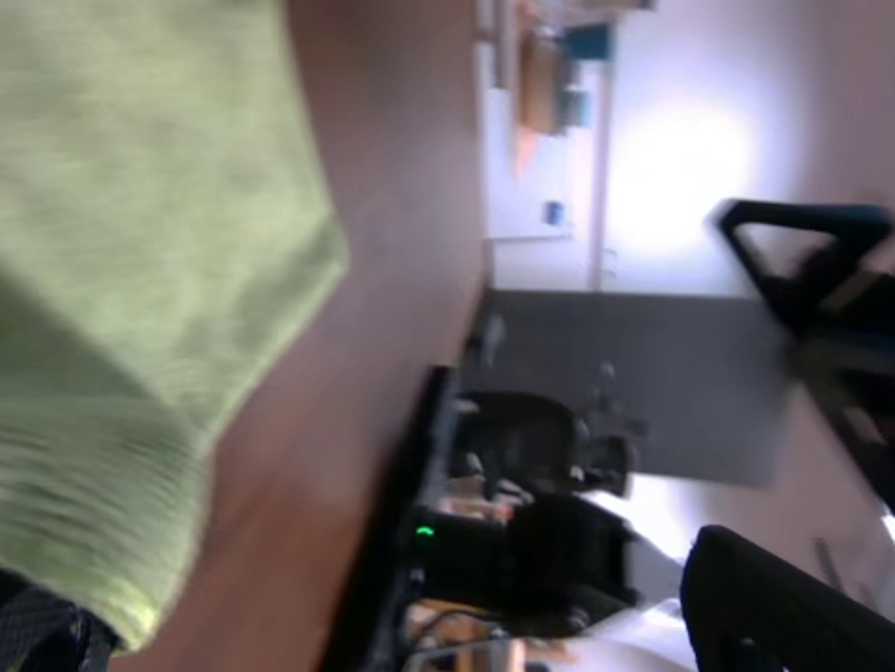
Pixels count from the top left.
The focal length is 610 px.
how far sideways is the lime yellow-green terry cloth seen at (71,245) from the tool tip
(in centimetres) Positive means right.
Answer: -9.0
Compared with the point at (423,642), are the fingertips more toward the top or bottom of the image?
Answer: Top.
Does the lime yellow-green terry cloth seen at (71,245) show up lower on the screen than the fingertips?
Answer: No.
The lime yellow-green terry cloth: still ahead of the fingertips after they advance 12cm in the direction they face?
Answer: No.
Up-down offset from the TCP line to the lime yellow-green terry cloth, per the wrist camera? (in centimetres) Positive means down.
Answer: -2.2
